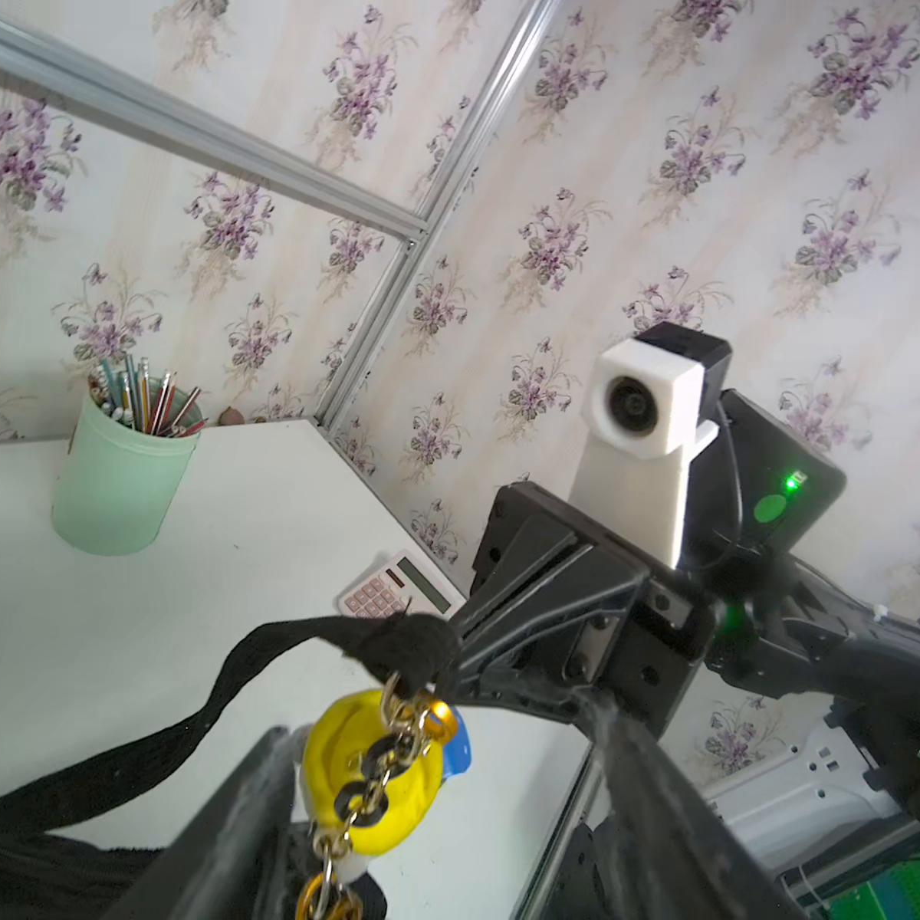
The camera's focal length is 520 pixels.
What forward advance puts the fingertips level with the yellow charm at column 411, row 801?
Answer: 2.3 centimetres.
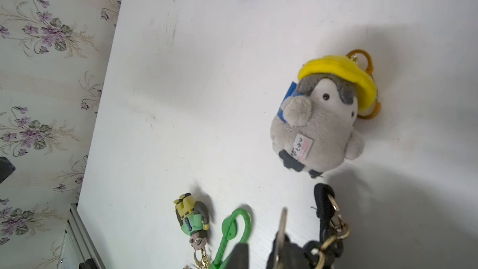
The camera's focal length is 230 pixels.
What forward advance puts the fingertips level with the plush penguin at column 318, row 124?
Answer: 6.4 centimetres.
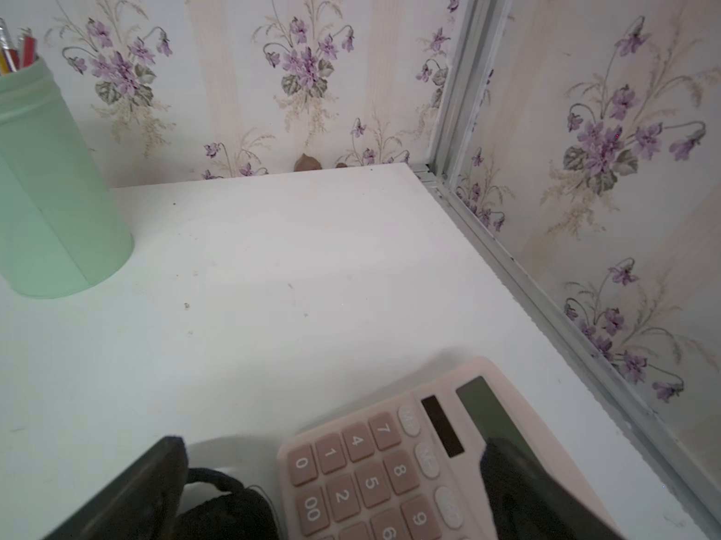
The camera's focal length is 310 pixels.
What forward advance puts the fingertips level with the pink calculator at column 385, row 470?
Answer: 4.8 centimetres.
